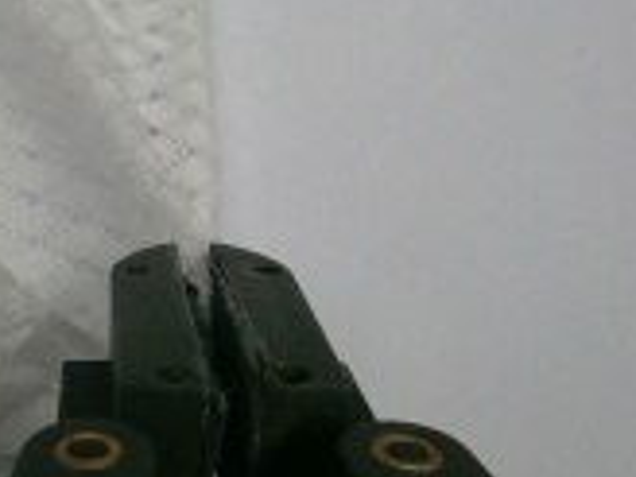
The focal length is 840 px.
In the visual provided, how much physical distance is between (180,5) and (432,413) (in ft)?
0.25

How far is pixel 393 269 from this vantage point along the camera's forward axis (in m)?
0.14

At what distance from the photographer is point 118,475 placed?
2.54 inches

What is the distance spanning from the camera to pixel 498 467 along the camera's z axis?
13.6cm

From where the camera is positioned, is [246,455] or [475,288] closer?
[246,455]

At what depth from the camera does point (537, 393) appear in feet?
0.47

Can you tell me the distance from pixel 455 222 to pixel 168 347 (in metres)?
0.08

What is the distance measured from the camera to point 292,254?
0.447 ft

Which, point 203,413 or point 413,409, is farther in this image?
point 413,409

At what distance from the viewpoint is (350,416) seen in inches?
3.10

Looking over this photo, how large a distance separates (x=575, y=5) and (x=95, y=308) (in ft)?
0.41

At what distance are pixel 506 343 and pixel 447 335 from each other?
0.034ft

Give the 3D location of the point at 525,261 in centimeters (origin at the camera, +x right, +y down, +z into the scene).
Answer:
(3.4, 0.4, 15.5)

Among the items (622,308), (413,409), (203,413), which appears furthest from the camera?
(622,308)

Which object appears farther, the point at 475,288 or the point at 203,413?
the point at 475,288

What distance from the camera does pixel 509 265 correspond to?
15.3cm

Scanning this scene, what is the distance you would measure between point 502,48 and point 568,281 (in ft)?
0.15

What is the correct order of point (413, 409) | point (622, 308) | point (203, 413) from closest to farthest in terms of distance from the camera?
point (203, 413)
point (413, 409)
point (622, 308)

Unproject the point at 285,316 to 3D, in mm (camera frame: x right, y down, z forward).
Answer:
(-4, 8, 89)

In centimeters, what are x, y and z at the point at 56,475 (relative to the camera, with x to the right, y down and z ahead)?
(-2.0, 1.9, 6.3)

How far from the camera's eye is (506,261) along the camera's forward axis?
0.501 feet

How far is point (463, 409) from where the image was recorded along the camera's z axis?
0.453ft
